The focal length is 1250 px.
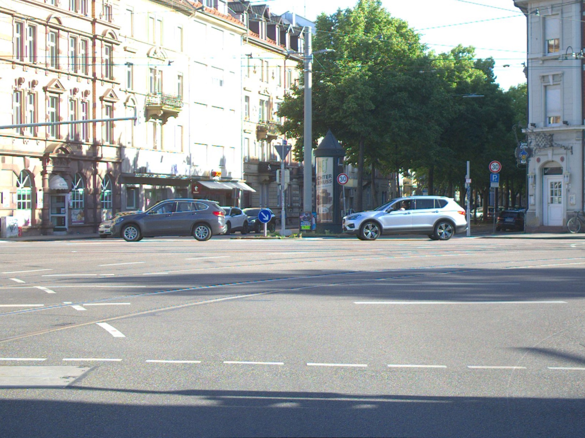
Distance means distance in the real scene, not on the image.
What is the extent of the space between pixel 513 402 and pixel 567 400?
42 centimetres

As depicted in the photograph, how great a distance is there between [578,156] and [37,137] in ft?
91.6

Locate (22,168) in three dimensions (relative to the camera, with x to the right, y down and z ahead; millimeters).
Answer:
(-13801, -2577, 64197)

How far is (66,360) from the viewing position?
10884mm

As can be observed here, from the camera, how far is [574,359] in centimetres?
1157

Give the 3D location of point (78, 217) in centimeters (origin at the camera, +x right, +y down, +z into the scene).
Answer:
(-1188, -10, 6970)

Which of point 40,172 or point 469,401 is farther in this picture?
point 40,172

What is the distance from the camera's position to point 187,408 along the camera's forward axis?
28.5ft

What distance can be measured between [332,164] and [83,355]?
178 ft

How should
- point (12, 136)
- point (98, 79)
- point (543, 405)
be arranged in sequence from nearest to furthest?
point (543, 405), point (12, 136), point (98, 79)

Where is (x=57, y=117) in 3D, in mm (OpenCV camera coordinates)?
(-12730, -5469, 68066)

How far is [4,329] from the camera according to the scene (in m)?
13.4

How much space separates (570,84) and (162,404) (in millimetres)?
51968

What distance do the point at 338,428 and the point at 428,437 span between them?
2.02 feet

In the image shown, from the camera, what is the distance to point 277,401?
9005mm

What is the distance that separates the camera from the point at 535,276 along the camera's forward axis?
22380mm

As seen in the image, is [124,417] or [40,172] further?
[40,172]

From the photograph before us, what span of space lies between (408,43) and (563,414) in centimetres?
6001

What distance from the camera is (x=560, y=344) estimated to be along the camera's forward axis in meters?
12.7

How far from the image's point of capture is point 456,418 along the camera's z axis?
851 cm

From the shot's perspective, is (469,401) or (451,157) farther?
(451,157)

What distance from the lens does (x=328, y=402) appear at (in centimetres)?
898

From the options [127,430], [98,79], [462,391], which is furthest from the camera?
[98,79]
